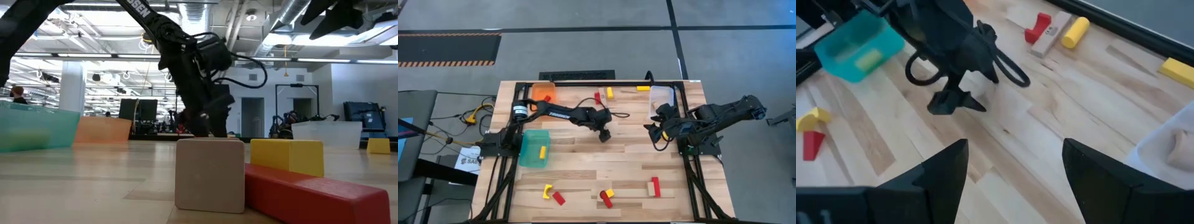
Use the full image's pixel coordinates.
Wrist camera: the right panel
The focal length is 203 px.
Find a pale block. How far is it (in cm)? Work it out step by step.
Location: (1176, 149)
Edge pixels: (1180, 129), (1180, 169)
Apparent span = 169 − 129 = 40 px
Actual span ≈ 5.8 cm
Distance from the camera = focal length × actual span ÷ apparent span = 203 × 5.8 ÷ 40 = 29.4 cm
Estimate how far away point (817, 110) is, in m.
0.455
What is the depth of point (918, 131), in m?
0.412
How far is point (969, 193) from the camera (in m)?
0.339
